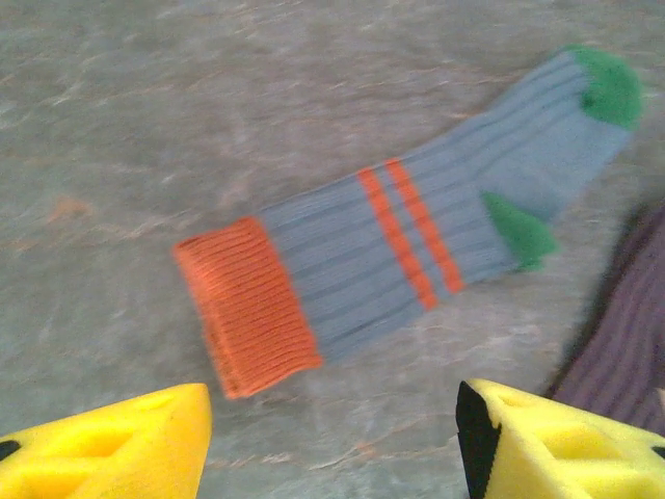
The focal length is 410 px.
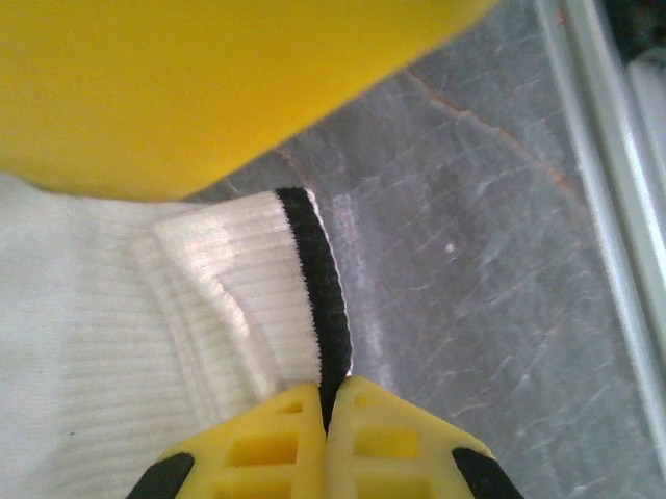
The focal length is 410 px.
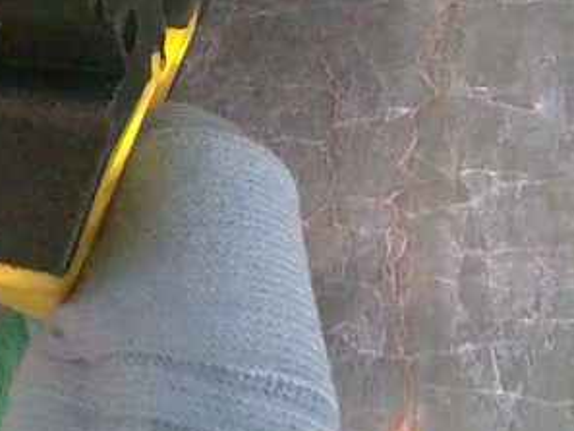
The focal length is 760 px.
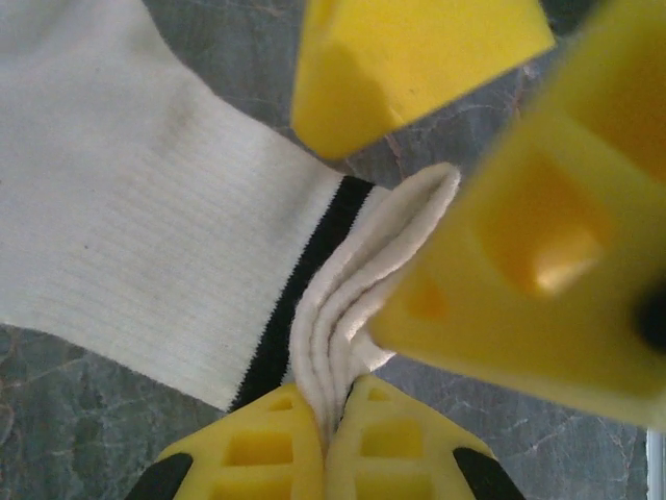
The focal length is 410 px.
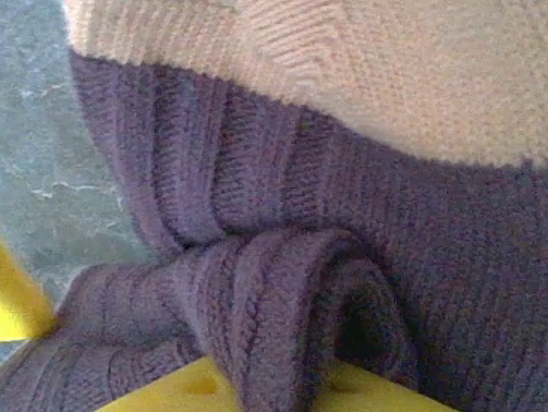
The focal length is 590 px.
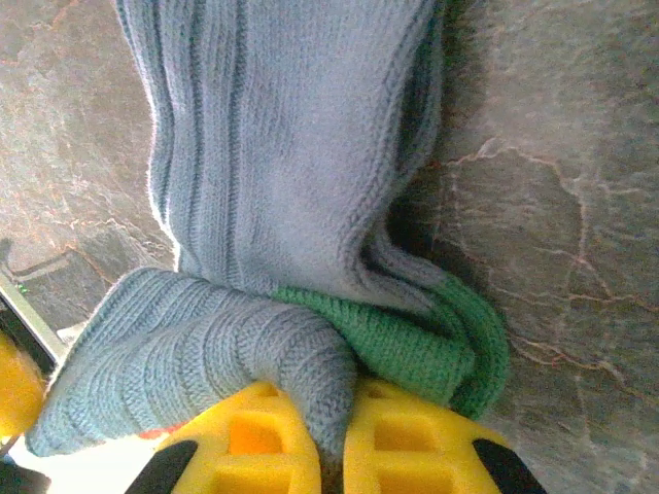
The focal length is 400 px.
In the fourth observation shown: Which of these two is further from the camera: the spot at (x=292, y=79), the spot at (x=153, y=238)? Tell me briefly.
The spot at (x=292, y=79) is the more distant one.
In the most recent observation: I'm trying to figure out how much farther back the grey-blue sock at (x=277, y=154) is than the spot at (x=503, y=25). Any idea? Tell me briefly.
I'd say 2.5 cm.
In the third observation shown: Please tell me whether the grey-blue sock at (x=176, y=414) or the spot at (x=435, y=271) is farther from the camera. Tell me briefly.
I'd go with the spot at (x=435, y=271).
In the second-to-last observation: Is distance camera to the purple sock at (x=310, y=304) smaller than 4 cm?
No.
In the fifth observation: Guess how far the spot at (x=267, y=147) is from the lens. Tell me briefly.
I'd estimate 8.9 cm.
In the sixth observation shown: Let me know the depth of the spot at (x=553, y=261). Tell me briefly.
Its depth is about 7.1 cm.
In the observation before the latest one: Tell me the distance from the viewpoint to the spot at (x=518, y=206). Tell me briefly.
Around 7.1 cm.
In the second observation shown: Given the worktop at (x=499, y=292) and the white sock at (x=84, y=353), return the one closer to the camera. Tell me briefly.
Closer: the white sock
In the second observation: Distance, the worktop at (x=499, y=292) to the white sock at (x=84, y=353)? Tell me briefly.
They're about 12.7 cm apart.
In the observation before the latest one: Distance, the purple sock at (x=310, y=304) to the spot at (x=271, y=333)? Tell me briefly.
My estimate is 0.6 cm.
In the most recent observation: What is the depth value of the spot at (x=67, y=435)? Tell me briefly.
It's about 8.8 cm away.
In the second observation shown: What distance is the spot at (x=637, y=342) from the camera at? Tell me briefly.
The depth is 16.6 cm.
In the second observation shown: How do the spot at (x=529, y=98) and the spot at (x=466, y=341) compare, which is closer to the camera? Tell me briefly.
The spot at (x=466, y=341) is closer.
